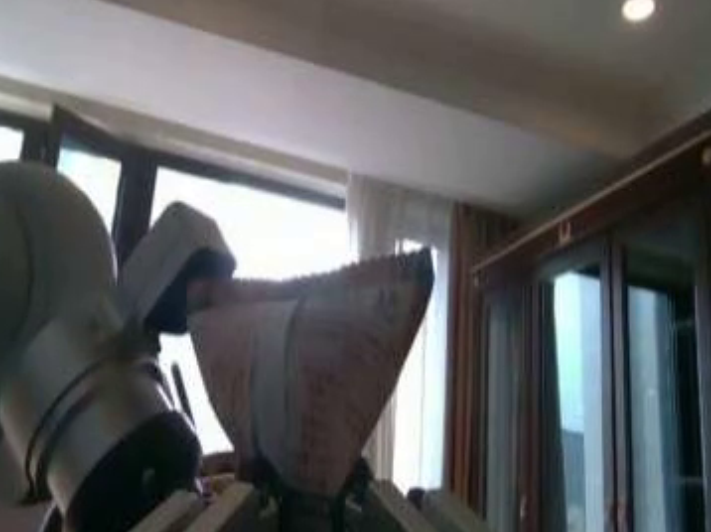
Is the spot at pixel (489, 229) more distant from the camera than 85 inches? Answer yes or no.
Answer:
yes
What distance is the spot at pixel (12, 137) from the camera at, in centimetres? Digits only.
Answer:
313.0
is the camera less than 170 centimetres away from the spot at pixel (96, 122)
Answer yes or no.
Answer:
no
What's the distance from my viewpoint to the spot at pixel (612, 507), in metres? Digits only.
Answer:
2.504
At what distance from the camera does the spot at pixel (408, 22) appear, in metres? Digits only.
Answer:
2.802
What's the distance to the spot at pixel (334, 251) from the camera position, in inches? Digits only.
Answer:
146.3
